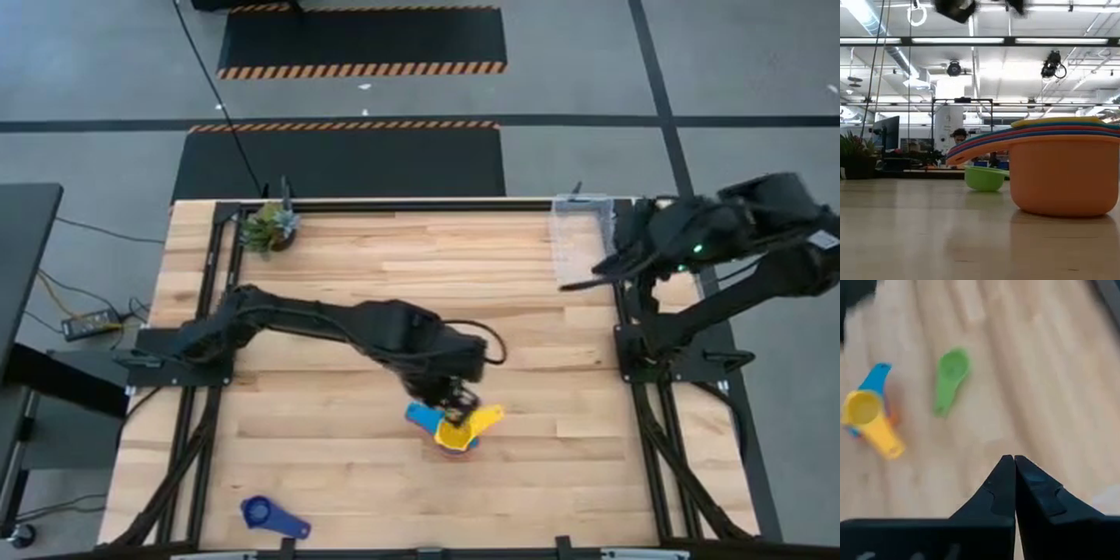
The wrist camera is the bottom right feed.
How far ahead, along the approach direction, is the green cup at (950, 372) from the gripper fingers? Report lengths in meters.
0.406 m.
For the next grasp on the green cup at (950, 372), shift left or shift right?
Left.
